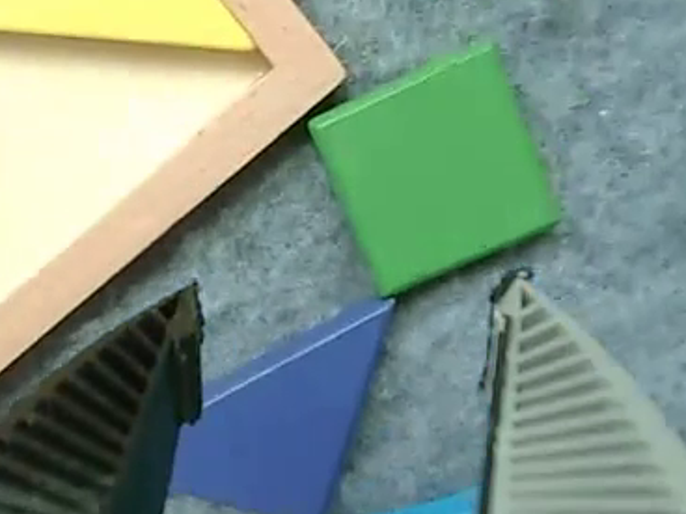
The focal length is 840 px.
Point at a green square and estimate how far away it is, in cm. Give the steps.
Position in the image: (440, 179)
Endpoints: (344, 206), (527, 129)
Span in the image = sqrt((527 - 344)^2 + (206 - 129)^2) = 199 px
Real span ≈ 3.4 cm
Depth = focal length * real span / span in the image = 840 * 3.4 / 199 = 14.4 cm
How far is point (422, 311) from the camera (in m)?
0.161
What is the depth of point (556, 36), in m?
0.153
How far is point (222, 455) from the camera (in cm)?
15.8
